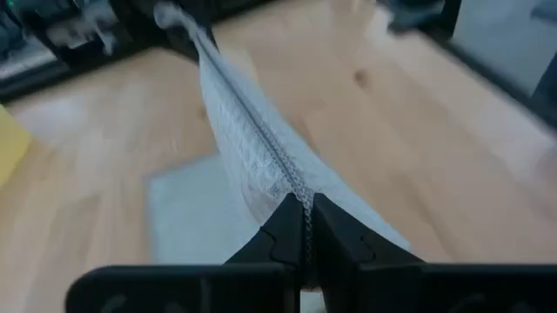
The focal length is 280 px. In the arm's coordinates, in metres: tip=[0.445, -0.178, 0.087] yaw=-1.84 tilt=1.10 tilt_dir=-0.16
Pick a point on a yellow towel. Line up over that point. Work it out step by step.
Yellow towel: at (14, 136)
Going straight down, the gripper lands at: (329, 285)
Error right in the picture ≈ -0.368 m
Error up in the picture ≈ 0.198 m
Picture right, in the arm's axes = (cos(yaw), sin(yaw)) = (cos(-1.84), sin(-1.84)) = (-0.266, -0.964)
Picture up, in the arm's axes = (-sin(yaw), cos(yaw)) = (0.964, -0.266)
Move = error right * picture right + error up * picture up = -0.368 * (-0.266, -0.964) + 0.198 * (0.964, -0.266) = (0.289, 0.302) m
New position = tip + move = (0.445, -0.178) + (0.289, 0.302) = (0.734, 0.124) m
Distance to move = sqrt(0.289^2 + 0.302^2) = 0.418 m
Lined up to begin with (within 0.02 m)? 0.418 >= 0.02, so no
